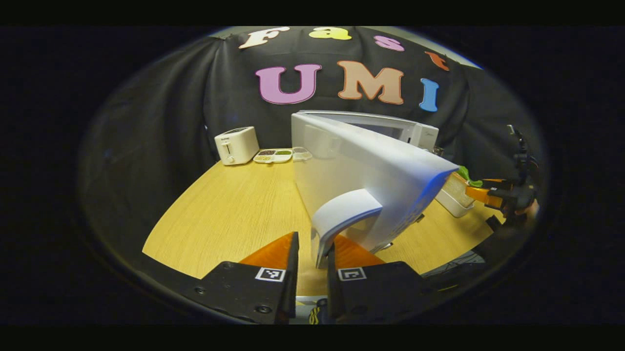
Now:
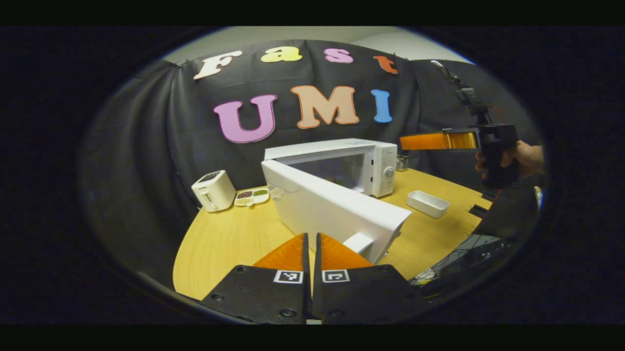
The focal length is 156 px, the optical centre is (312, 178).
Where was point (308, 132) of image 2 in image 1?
[348, 104]
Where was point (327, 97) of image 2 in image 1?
[374, 75]
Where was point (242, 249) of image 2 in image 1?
[242, 206]
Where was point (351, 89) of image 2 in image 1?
[400, 73]
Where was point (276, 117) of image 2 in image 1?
[317, 84]
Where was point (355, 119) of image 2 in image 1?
[399, 100]
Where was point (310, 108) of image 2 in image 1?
[355, 81]
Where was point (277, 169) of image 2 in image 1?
[306, 118]
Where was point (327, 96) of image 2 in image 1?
[374, 74]
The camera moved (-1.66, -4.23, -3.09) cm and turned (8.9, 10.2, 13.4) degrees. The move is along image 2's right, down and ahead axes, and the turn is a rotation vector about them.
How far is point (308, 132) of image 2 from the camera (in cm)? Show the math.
In image 1: (348, 104)
Lens distortion: too large to triangulate
Estimated depth ≈ 74.0 cm
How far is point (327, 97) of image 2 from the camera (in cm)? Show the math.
In image 1: (374, 75)
Lens distortion: too large to triangulate
Estimated depth ≈ 69.3 cm
